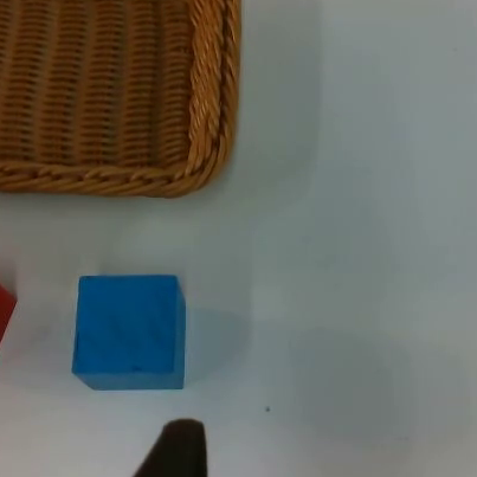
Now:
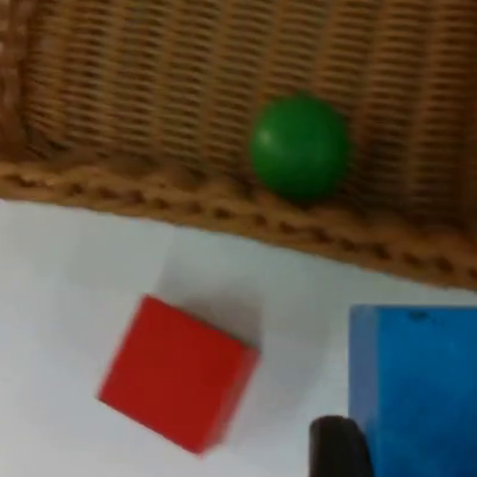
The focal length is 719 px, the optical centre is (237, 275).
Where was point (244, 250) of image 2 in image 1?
out of view
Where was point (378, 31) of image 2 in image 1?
[85, 51]
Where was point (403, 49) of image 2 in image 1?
[105, 61]
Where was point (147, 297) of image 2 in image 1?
out of view
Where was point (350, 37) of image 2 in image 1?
[65, 57]
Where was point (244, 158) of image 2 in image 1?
out of view
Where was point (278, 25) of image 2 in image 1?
[9, 55]
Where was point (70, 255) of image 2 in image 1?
out of view
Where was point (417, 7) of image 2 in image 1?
[113, 33]
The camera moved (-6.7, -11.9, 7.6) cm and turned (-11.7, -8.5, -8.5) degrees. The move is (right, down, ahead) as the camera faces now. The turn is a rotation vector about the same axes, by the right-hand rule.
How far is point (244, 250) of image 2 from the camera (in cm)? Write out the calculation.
In image 1: out of view, so can't triangulate
Depth by eye: about 34.4 cm
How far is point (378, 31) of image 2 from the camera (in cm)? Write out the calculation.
In image 1: (85, 51)
Lens distortion: small
With the camera's turn undone = (85, 51) rotated by (11.7, 8.5, 8.5) degrees = (233, -132)
Shift in y = -132 - 31 = -163 px
Pixels from centre = -132 - 275 = -407 px
Depth = (focal length * move down - pixels from centre * move ahead) / shift = (719 * (-11.9) - (-407) * 7.6) / (-163) = (-8556.1 - (-3093.2)) / (-163) = -5462.9 / (-163) = 33.5 cm
